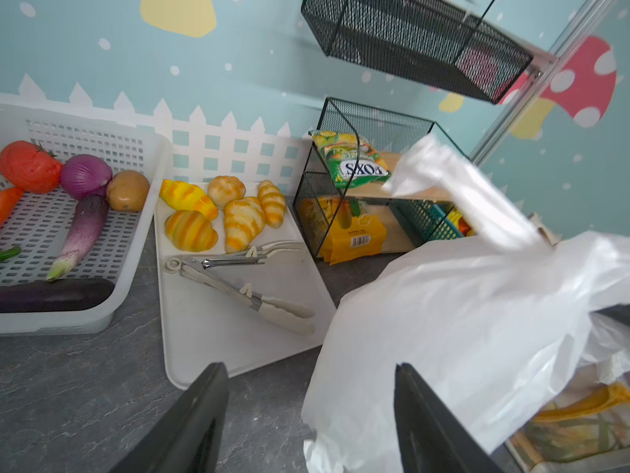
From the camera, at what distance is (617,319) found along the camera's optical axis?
170 mm

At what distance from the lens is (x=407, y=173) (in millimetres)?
163

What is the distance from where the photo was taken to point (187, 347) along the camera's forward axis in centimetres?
36.2

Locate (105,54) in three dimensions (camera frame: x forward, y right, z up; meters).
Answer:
(0.397, -0.329, 0.267)

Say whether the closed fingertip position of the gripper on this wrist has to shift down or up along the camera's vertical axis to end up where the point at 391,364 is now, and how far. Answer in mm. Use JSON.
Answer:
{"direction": "down", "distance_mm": 28}

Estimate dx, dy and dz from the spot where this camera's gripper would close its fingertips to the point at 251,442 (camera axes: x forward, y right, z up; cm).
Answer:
(22.9, -7.4, -18.3)

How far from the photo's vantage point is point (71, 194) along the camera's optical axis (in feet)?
1.362

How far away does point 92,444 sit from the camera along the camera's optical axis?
0.276 metres

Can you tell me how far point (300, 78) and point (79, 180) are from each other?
16.61 inches

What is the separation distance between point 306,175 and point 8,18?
1.601 feet

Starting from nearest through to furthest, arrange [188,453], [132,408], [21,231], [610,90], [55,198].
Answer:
[188,453], [132,408], [21,231], [55,198], [610,90]

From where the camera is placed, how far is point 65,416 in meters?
0.282

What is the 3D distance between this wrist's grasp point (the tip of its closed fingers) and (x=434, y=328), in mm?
101

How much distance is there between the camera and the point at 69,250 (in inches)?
13.28

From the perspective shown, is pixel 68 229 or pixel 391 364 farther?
pixel 68 229

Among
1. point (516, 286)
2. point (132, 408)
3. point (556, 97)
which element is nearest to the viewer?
point (516, 286)

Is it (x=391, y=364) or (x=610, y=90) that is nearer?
(x=391, y=364)

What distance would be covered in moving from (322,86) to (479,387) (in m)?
0.546

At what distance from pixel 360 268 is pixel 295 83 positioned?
1.256 ft

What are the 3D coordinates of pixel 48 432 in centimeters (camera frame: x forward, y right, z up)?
(27.1, -27.5, -18.7)

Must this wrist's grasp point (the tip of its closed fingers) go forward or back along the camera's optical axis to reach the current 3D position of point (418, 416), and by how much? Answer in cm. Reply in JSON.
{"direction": "back", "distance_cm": 2.0}

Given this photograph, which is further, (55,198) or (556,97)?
(556,97)

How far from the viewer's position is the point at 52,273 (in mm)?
310

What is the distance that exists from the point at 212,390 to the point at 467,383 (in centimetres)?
14.5

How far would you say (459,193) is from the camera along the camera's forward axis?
156 mm

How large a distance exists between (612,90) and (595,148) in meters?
0.116

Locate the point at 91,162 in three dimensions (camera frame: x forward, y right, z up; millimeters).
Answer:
(422, -368, 114)
